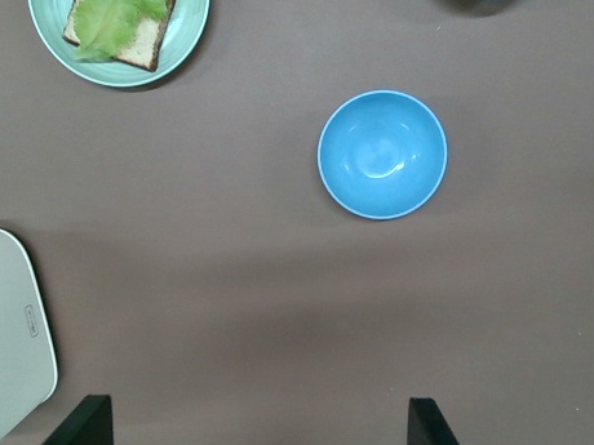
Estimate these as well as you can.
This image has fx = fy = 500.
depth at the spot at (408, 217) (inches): 22.9
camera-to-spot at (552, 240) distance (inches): 22.9
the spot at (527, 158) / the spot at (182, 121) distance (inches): 15.6
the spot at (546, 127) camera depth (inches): 22.1
